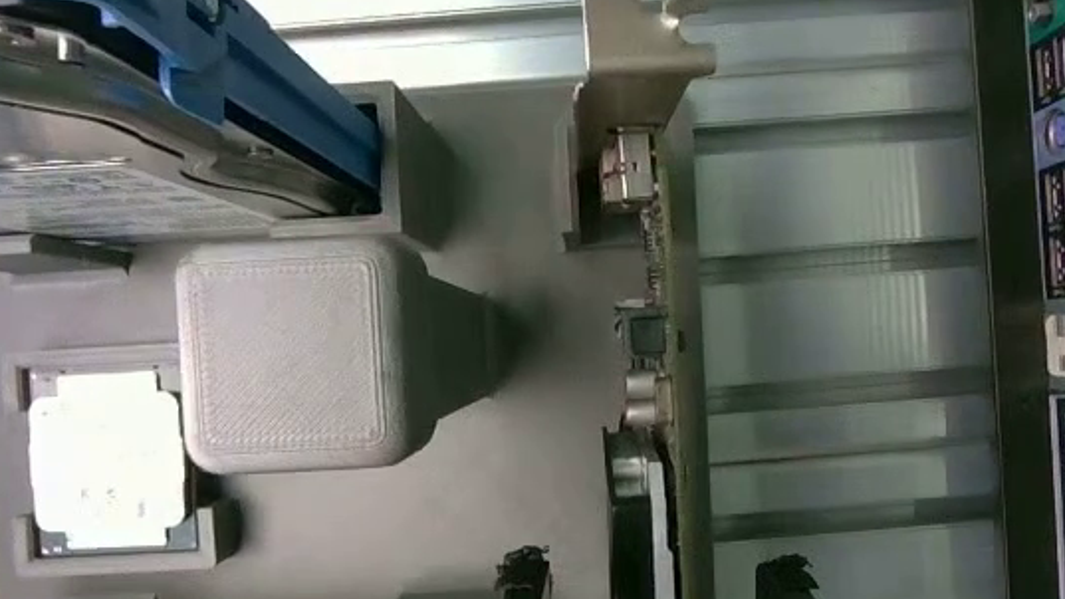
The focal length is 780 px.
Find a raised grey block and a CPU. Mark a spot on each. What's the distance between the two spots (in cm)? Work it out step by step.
Raised grey block: pixel (294, 350), depth ≈ 9.3 cm
CPU: pixel (104, 461), depth ≈ 21.7 cm
Offset across the image ≈ 10.9 cm
Depth offset = 21.7 − 9.3 = 12.4 cm
Total distance = √(offset across the image² + depth offset²) = √(10.9² + 12.4²) = 16.5 cm
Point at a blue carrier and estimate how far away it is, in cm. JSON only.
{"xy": [217, 44], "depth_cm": 11.2}
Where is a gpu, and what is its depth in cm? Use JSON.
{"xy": [641, 498], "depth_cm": 16.0}
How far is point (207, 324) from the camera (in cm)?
9.3
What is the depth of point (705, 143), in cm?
23.8
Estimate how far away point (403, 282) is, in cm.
9.7
